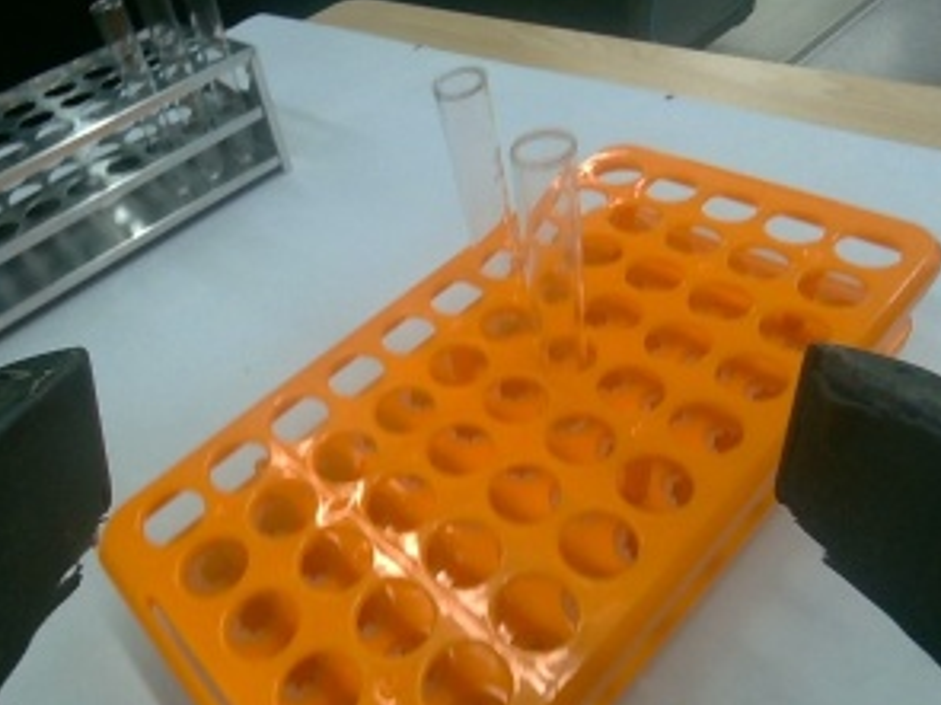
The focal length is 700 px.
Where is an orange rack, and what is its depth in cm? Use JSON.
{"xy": [413, 566], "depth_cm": 16.6}
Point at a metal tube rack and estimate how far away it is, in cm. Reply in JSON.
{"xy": [113, 157], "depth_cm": 36.1}
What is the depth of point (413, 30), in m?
0.584
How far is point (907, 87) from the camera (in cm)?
39.2
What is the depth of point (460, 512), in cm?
17.4
